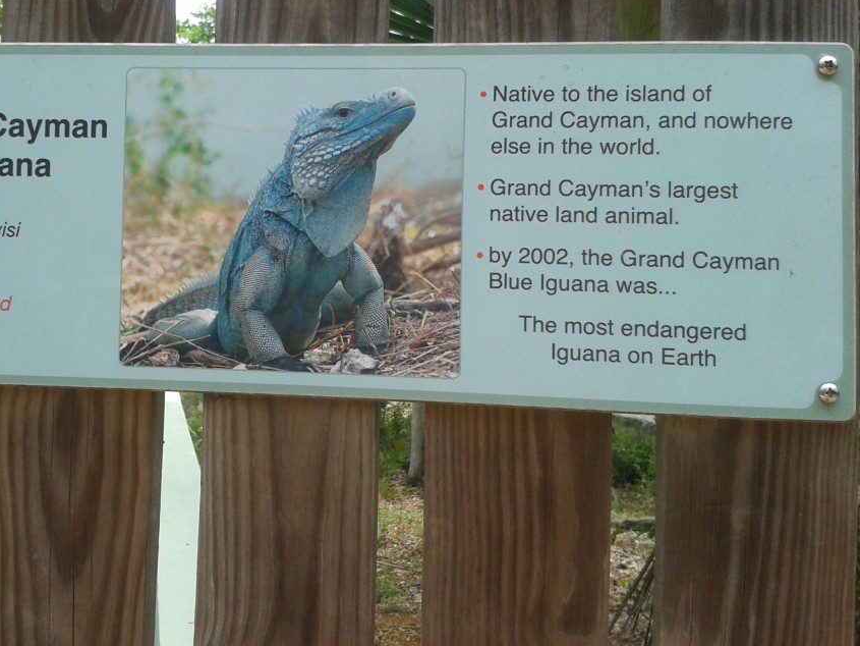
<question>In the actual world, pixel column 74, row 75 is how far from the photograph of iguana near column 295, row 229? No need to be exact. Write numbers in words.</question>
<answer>Twenty-two centimetres</answer>
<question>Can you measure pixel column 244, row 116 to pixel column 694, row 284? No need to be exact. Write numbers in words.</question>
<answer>Thirty-seven centimetres</answer>
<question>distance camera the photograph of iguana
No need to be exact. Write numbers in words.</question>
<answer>Ninety-one centimetres</answer>
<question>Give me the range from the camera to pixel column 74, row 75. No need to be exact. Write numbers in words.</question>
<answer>Ninety-two centimetres</answer>
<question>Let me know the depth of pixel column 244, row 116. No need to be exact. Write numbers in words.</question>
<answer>Ninety centimetres</answer>
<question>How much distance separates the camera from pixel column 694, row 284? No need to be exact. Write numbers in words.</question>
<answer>Eighty-six centimetres</answer>
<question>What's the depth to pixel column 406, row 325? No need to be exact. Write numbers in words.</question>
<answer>Eighty-eight centimetres</answer>
